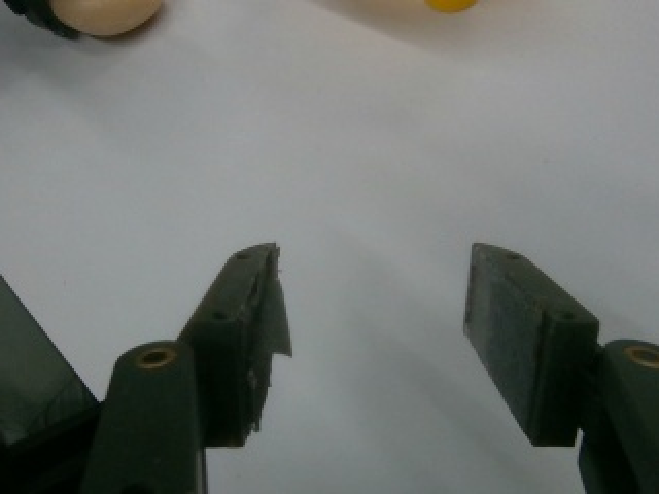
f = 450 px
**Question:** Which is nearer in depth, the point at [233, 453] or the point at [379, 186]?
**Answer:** point at [233, 453]

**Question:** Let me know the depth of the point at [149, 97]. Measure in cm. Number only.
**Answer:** 23.3

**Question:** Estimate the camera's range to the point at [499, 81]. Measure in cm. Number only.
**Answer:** 19.7

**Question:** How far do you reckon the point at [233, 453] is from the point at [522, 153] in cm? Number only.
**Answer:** 15.7

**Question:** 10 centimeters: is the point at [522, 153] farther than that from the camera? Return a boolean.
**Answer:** True

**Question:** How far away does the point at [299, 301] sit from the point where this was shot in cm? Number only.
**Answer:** 17.0

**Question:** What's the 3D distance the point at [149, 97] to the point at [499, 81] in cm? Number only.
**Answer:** 17.3

